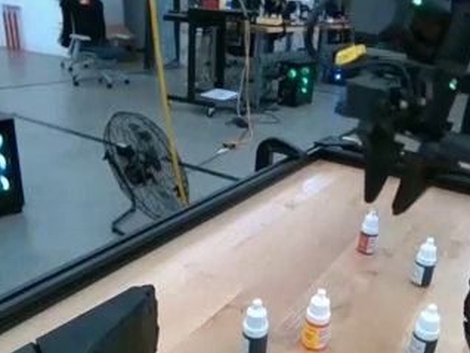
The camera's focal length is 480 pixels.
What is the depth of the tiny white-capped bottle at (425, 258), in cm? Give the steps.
Actual size ≈ 4.8 cm
Edge pixels: (420, 286), (430, 238)
Apparent size = sqrt((430 - 420)^2 + (286 - 238)^2) = 49 px
Distance from the camera = focal length * actual size / apparent size = 480 * 4.8 / 49 = 47.0 cm
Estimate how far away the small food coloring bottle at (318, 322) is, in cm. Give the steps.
Actual size ≈ 4.7 cm
Edge pixels: (313, 349), (324, 290)
Apparent size = sqrt((324 - 313)^2 + (349 - 290)^2) = 60 px
Distance from the camera = focal length * actual size / apparent size = 480 * 4.7 / 60 = 37.6 cm
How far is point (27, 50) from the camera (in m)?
5.53
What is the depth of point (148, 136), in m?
2.03
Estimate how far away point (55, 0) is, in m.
4.83
